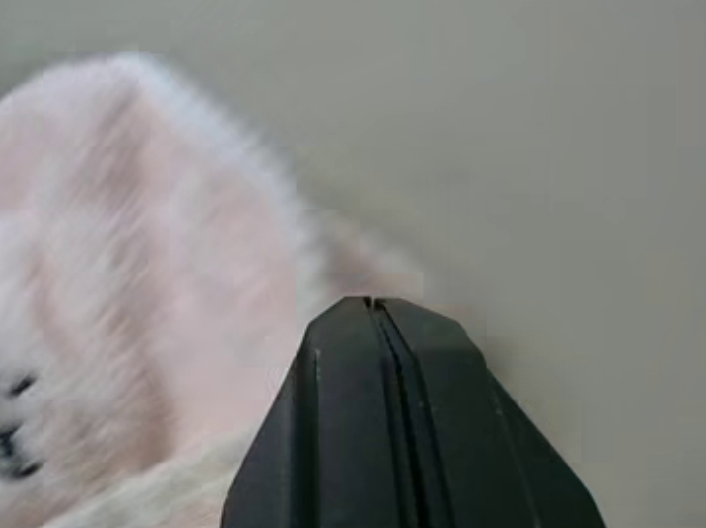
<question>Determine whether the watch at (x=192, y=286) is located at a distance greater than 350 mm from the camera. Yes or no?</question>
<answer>Not visible.</answer>
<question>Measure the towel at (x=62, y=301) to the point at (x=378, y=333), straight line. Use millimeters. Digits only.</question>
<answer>105</answer>
